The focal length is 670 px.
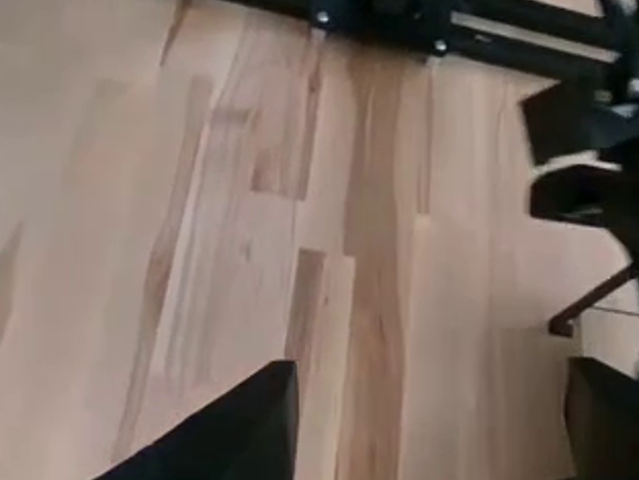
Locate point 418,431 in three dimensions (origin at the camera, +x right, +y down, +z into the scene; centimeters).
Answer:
(7.1, 13.6, 46.1)

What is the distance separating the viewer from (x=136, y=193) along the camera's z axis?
503 millimetres

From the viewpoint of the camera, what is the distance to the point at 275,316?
480 millimetres

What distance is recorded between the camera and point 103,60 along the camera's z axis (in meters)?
0.55

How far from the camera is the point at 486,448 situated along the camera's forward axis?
0.46 m

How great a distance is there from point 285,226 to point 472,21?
0.28 metres

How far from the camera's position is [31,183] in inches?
19.42

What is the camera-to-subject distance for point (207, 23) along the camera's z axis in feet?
1.91

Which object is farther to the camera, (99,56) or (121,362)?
(99,56)

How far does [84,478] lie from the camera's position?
0.41m

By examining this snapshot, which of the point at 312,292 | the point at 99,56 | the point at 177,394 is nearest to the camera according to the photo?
the point at 177,394

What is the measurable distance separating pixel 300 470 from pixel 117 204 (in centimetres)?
23.1

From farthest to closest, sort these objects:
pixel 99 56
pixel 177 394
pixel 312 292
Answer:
1. pixel 99 56
2. pixel 312 292
3. pixel 177 394

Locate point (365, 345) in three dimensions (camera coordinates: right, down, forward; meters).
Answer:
(0.035, 0.077, 0.482)

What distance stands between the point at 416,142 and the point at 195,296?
22.8cm

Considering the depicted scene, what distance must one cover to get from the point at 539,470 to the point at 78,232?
0.37 meters

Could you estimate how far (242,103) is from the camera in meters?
0.55

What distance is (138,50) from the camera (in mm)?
558

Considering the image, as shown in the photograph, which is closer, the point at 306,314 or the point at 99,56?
the point at 306,314

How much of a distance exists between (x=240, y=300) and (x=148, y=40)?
23.7 centimetres

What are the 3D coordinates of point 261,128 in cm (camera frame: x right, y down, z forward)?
(-4.5, -8.9, 54.7)

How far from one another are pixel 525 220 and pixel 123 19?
0.37 meters
